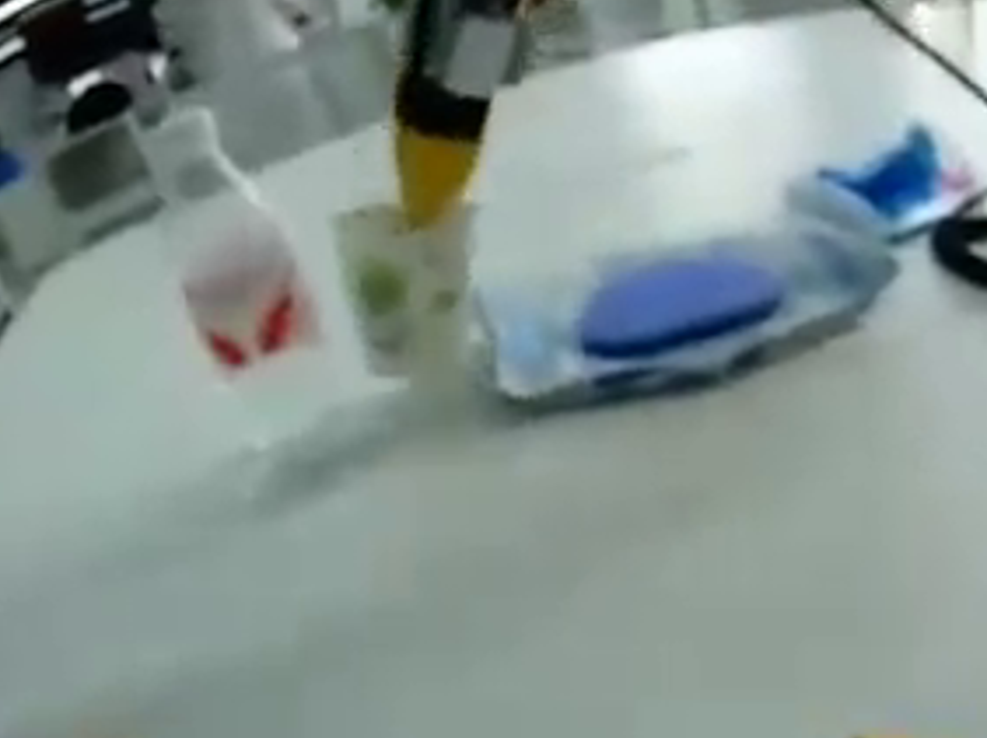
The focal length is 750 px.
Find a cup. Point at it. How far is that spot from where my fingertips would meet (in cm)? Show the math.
Where the fingertips would meet: pixel (468, 728), depth ≈ 12.4 cm
Cup: pixel (404, 278), depth ≈ 33.0 cm
Forward = object depth − fingertip depth = 33.0 − 12.4 = 20.6 cm
Right of the fingertips ≈ -3.3 cm
Down from the fingertips ≈ -12.5 cm
Total distance = √(forward² + right² + down²) = √(20.6² + (-3.3)² + (-12.5)²) = 24.3 cm
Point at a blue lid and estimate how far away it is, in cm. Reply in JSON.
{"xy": [684, 299], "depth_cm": 37.7}
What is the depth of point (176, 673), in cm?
27.4
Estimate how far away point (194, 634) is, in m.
0.291
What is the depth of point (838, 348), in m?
0.330
